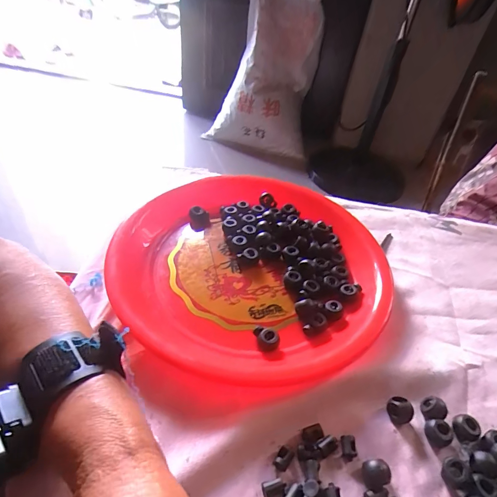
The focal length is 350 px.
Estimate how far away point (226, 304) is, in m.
0.33
